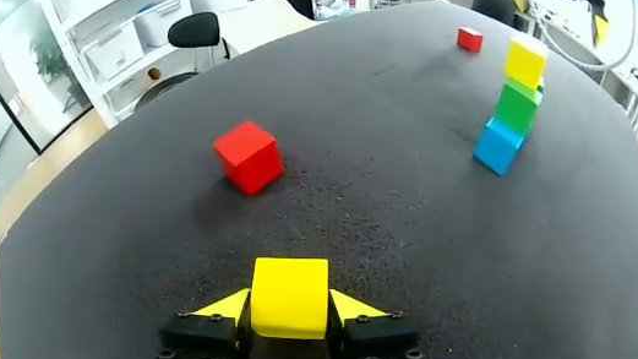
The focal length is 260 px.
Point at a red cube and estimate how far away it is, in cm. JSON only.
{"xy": [247, 152], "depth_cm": 15.0}
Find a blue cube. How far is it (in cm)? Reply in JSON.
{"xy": [499, 143], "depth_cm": 13.4}
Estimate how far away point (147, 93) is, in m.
0.859
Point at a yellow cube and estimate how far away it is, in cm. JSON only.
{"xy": [289, 299], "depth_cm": 9.7}
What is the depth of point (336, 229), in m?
0.145
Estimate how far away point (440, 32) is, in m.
0.323
